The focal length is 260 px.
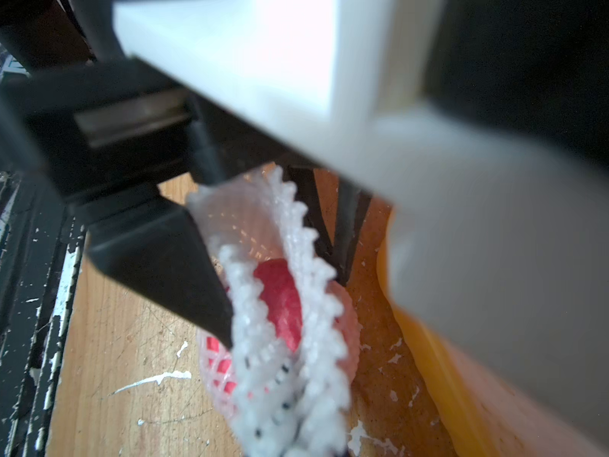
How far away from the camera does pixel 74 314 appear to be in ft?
0.617

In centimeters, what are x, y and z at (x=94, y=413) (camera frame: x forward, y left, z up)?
(16.7, 13.9, -11.4)

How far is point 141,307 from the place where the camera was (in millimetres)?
193

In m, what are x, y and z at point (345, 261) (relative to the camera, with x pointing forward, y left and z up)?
(0.124, -0.019, -0.014)

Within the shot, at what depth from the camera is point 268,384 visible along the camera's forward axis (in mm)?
79

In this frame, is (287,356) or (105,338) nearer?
(287,356)

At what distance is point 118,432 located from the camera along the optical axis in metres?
0.164

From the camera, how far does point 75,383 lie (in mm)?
172

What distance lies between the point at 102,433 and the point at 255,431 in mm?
174

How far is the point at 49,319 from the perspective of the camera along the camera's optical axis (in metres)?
0.188

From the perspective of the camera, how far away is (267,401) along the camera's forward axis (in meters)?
0.071

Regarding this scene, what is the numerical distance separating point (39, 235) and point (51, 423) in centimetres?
13.7

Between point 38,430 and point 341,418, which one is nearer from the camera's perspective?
point 341,418

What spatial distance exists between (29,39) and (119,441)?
32.4 centimetres

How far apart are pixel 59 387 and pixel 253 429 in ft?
0.639

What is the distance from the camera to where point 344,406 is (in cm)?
7.1
